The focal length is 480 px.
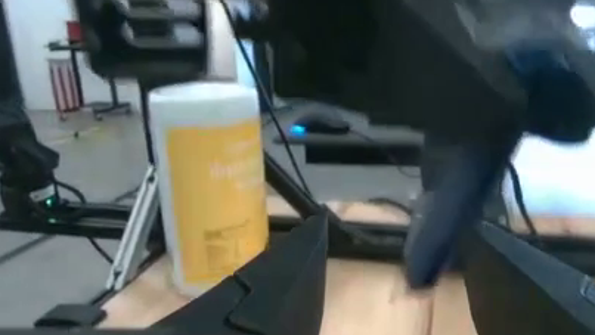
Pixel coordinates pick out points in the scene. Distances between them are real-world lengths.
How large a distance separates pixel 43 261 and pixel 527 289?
279.8 centimetres

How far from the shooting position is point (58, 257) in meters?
2.550

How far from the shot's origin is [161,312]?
1.648ft

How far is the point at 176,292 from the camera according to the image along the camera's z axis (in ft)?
1.760

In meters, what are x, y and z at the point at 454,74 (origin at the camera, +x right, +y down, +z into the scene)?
(0.028, -0.017, 0.082)

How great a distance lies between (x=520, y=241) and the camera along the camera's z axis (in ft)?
0.286

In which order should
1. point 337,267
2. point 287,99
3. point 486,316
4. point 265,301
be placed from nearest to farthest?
1. point 265,301
2. point 486,316
3. point 287,99
4. point 337,267

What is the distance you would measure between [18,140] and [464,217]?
2.279 feet

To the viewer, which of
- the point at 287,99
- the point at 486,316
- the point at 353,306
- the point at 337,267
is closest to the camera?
the point at 486,316

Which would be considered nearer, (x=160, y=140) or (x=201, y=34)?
(x=201, y=34)

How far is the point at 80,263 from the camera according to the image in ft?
8.122

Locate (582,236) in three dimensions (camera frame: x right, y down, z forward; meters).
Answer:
(0.347, 0.085, 0.546)

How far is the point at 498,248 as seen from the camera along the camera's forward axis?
83 millimetres

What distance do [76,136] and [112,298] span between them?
13.459 ft

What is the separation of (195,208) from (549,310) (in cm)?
45.2

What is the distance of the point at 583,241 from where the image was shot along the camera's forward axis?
53.2 centimetres

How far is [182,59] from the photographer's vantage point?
153 millimetres

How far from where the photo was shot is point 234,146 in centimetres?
48.8

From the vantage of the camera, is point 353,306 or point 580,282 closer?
point 580,282

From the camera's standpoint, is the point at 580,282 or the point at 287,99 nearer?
the point at 580,282

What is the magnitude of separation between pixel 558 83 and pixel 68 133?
462.7 cm

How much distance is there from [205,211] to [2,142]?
0.339m

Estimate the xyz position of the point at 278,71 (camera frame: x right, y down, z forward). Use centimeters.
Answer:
(-0.5, -2.6, 13.3)
